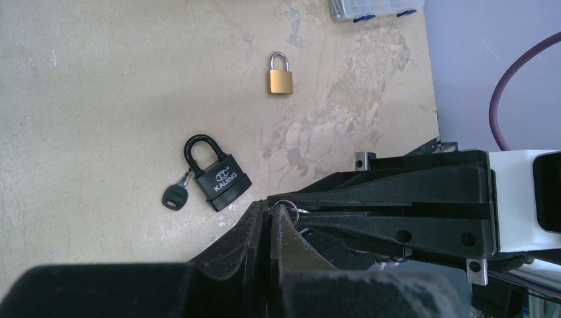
Horizontally speaking, is the brass padlock near (280, 74) between the black-headed key near (171, 197) and the left edge of the image?

No

Is the right half of the image free of the black-headed key near (171, 197)?

Yes

